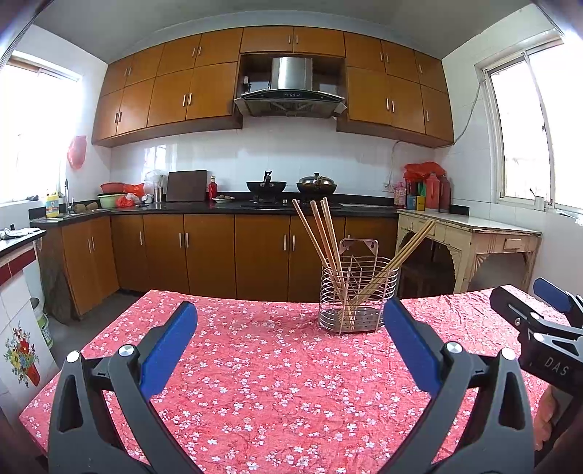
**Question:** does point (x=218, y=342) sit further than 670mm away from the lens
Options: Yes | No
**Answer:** No

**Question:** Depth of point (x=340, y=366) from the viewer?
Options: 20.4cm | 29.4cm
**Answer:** 29.4cm

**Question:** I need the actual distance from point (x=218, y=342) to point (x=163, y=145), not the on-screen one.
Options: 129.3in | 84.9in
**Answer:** 84.9in

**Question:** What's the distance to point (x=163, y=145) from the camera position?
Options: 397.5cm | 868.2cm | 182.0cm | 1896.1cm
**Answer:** 182.0cm

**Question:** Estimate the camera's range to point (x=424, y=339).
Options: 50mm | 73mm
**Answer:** 73mm

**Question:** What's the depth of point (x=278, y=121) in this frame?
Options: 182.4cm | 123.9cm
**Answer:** 182.4cm

